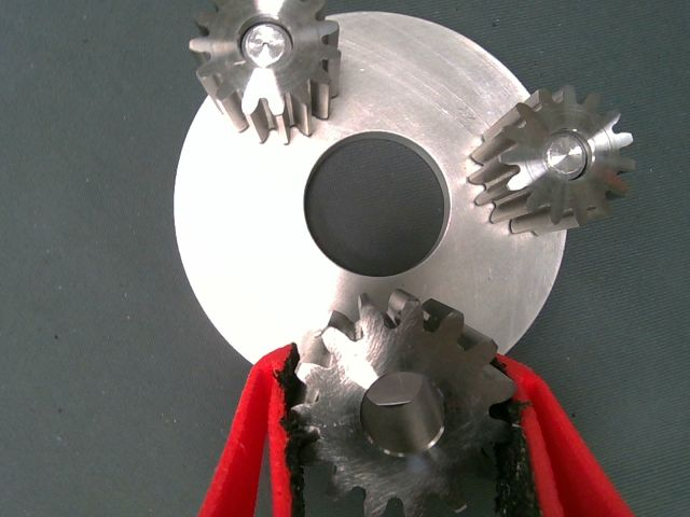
(1) I'd like the distance from the camera to the spot at pixel (182, 401).
Solution: about 14.0 cm
(2) distance camera the spot at pixel (575, 281)
Solution: about 15.4 cm
(3) I'm trying to figure out if the spot at pixel (18, 386) or the spot at pixel (405, 355) is closer to the camera. Which?
Solution: the spot at pixel (405, 355)
(4) The spot at pixel (624, 298) or the spot at pixel (535, 168), farther from camera?
Solution: the spot at pixel (624, 298)
(5) Compute the depth of the spot at pixel (451, 119) in camera coordinates.
Solution: about 14.6 cm
(6) What is the distance between the spot at pixel (182, 401) and the spot at pixel (405, 355), measured point to point?
Solution: about 9.8 cm
